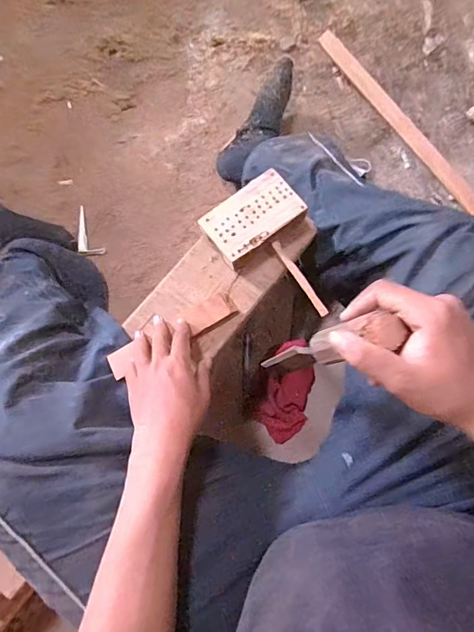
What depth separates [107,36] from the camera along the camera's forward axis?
3.084 ft

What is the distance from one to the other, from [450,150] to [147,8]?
2.466 ft

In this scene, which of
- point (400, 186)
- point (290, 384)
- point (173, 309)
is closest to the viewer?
point (173, 309)

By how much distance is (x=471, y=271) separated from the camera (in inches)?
19.93

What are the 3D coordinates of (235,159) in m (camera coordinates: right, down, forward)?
(-0.003, -0.295, 0.783)

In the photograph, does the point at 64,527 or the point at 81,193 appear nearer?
the point at 64,527

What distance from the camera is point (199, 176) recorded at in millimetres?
840

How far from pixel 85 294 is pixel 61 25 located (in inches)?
27.55

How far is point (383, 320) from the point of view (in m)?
0.311

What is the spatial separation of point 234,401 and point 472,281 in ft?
1.414

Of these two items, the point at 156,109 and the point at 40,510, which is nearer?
the point at 40,510

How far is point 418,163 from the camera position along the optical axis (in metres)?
0.855

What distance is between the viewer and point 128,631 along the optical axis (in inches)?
13.01

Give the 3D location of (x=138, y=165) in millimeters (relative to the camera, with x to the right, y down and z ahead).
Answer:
(-206, -312, 861)

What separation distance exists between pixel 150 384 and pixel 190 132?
62.4 centimetres

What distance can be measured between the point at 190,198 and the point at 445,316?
64.2 centimetres

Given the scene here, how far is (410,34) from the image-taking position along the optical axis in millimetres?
932

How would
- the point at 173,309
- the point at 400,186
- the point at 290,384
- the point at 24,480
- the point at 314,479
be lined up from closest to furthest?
the point at 24,480, the point at 314,479, the point at 173,309, the point at 290,384, the point at 400,186

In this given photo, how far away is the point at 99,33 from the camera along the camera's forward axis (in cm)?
94.6

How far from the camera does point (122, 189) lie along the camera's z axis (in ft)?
2.805

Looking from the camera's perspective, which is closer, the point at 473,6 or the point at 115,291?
the point at 115,291

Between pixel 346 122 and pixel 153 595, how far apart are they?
892 mm

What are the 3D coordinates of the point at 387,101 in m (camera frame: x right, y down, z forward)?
(0.326, -0.465, 0.895)
